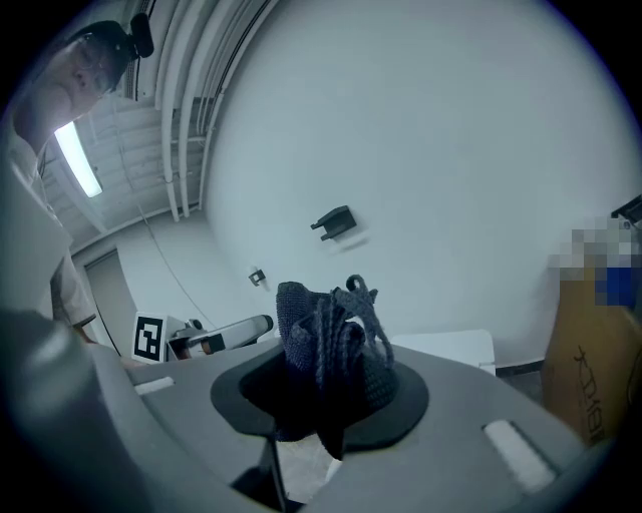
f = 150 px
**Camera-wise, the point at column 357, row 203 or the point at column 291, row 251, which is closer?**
The point at column 357, row 203

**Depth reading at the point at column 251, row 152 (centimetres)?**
84.7cm

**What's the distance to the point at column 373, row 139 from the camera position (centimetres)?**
43.3cm

